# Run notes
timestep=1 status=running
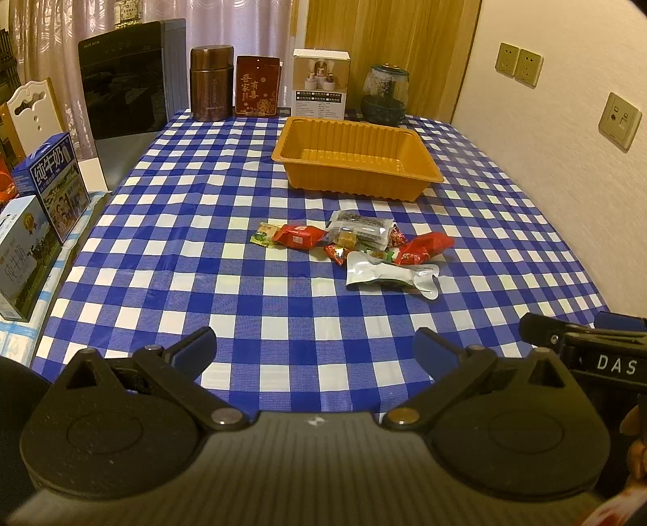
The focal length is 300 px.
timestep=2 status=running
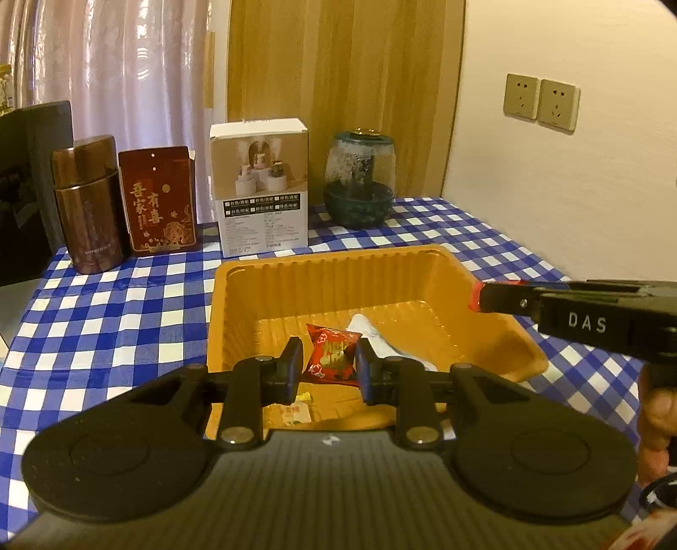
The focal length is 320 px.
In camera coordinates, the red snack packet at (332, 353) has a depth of 14.5 centimetres.
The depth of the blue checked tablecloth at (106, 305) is 33.1 centimetres.
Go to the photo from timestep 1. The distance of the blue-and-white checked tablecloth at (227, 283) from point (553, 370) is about 32.3 centimetres.
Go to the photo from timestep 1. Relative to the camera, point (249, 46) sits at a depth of 128.4 centimetres.
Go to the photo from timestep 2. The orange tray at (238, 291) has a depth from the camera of 32.5 centimetres.
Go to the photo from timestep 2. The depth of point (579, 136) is 37.8 centimetres.
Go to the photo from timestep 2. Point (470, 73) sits 56.3 centimetres from the camera.
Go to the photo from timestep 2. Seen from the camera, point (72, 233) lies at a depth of 34.5 centimetres.
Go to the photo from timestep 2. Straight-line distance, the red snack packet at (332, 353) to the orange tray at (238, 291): 20.6 centimetres.
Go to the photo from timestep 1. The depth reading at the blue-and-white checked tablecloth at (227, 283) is 33.8 centimetres.
